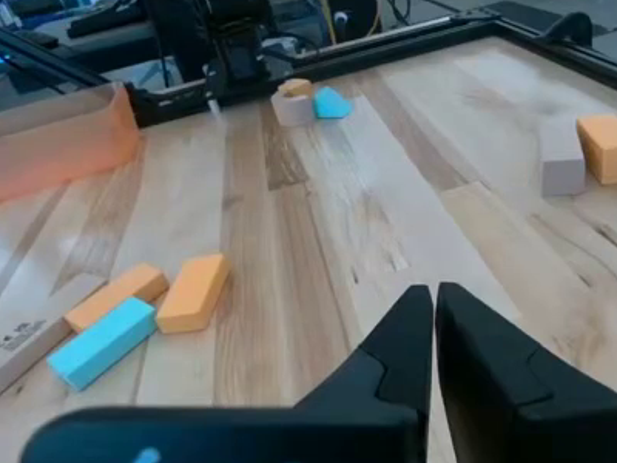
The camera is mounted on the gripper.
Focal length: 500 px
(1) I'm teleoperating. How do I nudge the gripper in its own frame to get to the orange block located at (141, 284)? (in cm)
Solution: 18.1 centimetres left; 10.8 centimetres down; 21.3 centimetres forward
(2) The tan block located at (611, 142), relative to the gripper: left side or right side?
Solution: right
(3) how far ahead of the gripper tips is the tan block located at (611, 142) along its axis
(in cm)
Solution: 26.0 centimetres
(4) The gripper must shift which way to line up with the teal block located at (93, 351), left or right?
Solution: left
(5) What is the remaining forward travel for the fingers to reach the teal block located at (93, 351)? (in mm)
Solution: 156 millimetres
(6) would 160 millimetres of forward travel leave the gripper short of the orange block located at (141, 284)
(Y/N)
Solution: Y
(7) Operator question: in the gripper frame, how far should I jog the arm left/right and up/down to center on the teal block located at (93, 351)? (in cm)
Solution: 18.6 centimetres left; 12.2 centimetres down
